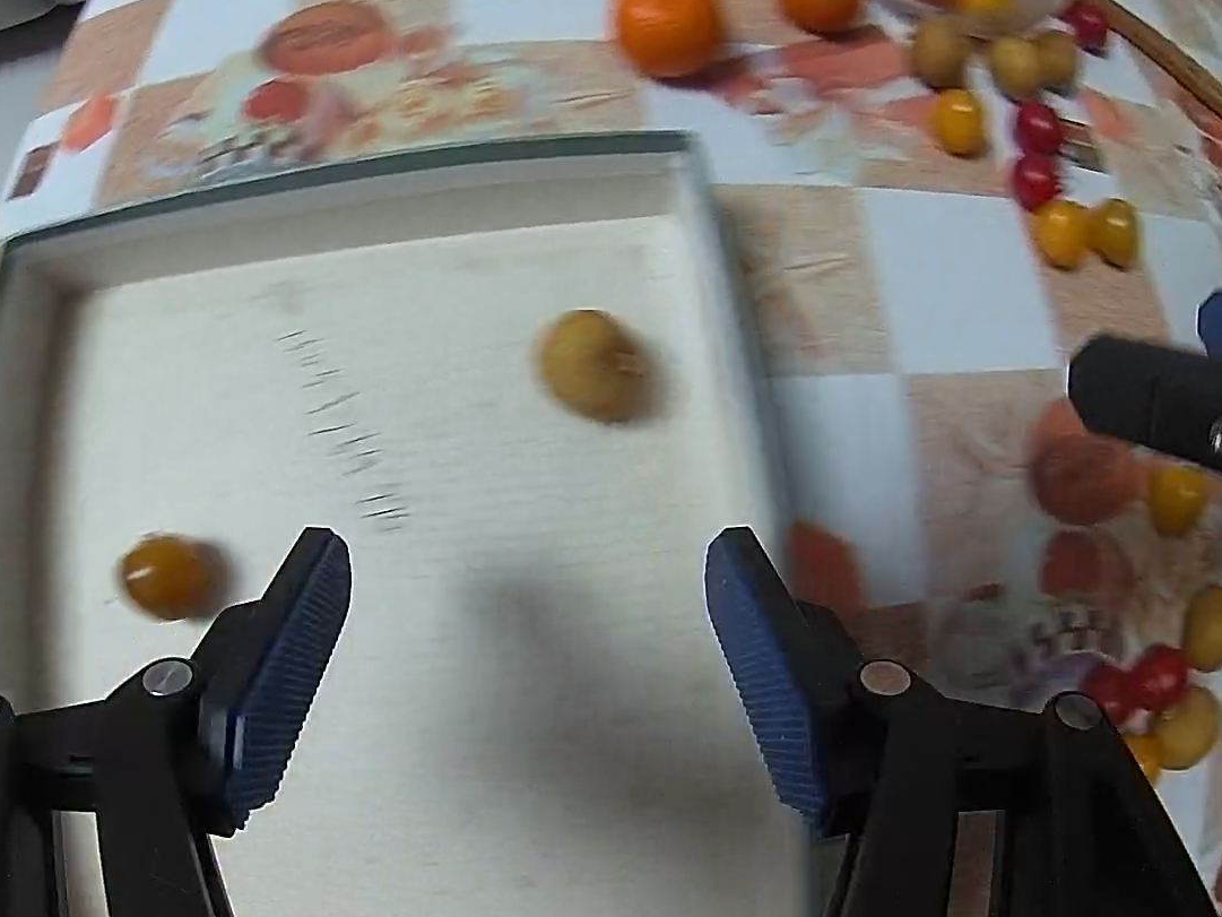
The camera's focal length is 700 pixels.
Is the left half of the image free of the red tomato at (1031, 180)?
A) yes B) no
=> A)
If a scanner read the photo column by column starting from the left, which would it reach first: the tan round fruit at (591, 364) or the red tomato at (1031, 180)?
A) the tan round fruit B) the red tomato
=> A)
Scanning upward from the bottom edge of the image, which of the tan round fruit at (591, 364) or the red tomato at (1031, 180) do you hit first?
A) the red tomato B) the tan round fruit
=> B)
